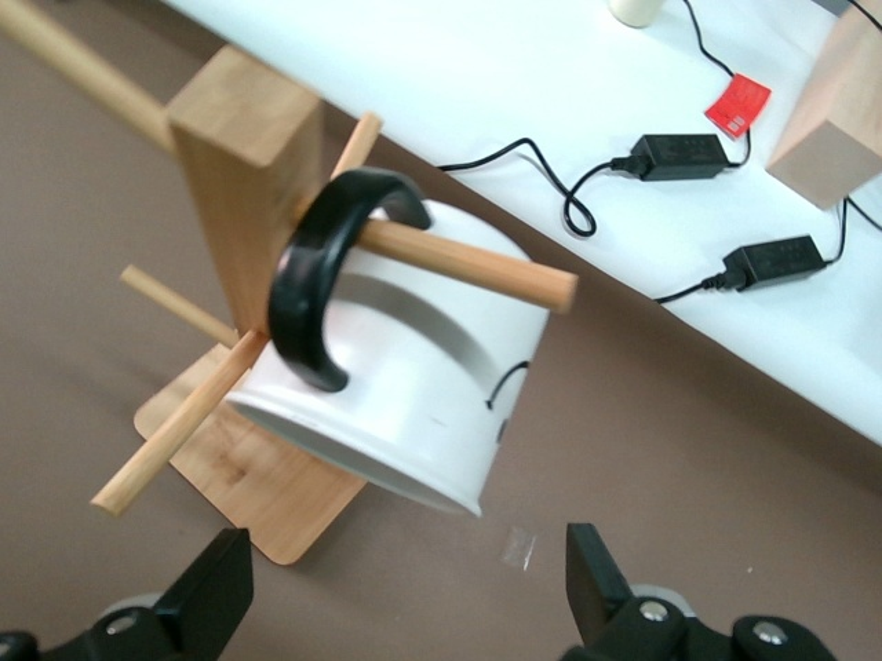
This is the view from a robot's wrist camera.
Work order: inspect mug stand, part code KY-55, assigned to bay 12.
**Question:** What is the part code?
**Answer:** The part code is KY-55.

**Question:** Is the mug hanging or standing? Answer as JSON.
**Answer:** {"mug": "hanging"}

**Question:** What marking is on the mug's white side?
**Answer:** There is a thin, curved black line on it.

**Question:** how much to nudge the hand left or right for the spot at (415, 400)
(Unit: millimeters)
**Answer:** 2 mm right.

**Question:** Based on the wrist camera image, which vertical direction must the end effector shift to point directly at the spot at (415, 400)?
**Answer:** It's up.

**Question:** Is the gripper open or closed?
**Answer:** It's open.

